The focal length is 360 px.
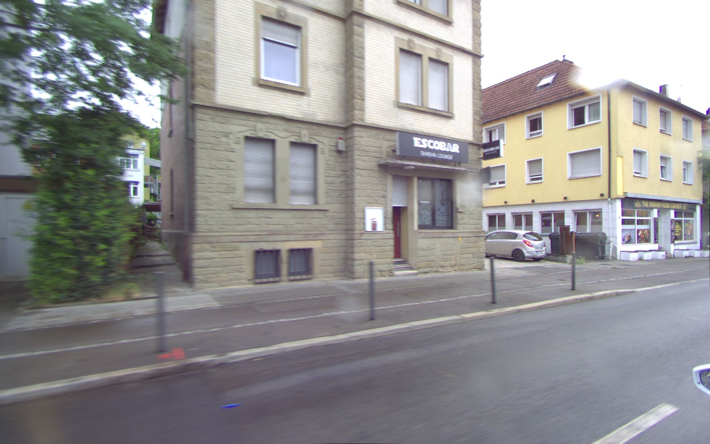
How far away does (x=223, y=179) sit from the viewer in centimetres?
942

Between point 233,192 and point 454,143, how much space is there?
7.43 m

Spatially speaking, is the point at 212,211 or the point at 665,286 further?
the point at 665,286

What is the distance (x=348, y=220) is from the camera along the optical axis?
11.2m

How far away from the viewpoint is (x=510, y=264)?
1479cm

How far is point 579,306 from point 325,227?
264 inches

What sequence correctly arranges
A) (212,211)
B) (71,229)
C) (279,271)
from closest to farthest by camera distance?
1. (71,229)
2. (212,211)
3. (279,271)

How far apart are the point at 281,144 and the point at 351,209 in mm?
2721

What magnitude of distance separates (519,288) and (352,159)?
5.68 metres

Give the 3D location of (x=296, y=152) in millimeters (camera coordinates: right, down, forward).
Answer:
(-1805, -2023, 10699)

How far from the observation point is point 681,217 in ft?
81.9

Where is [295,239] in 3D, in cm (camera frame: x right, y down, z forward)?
(-178, 41, 1040)

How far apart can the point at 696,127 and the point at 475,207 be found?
932 inches

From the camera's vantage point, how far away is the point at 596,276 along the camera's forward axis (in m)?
11.7

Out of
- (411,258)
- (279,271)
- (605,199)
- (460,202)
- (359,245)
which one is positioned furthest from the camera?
(605,199)

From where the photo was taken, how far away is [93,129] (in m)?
7.62

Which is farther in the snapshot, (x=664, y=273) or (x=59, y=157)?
(x=664, y=273)

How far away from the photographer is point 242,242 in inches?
380

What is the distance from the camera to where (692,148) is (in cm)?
2526

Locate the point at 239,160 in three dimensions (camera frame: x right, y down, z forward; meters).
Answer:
(-3.14, -1.64, 9.70)

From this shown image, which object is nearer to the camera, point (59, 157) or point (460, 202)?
point (59, 157)

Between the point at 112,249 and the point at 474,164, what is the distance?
11626 mm

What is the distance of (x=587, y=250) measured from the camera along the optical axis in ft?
64.6
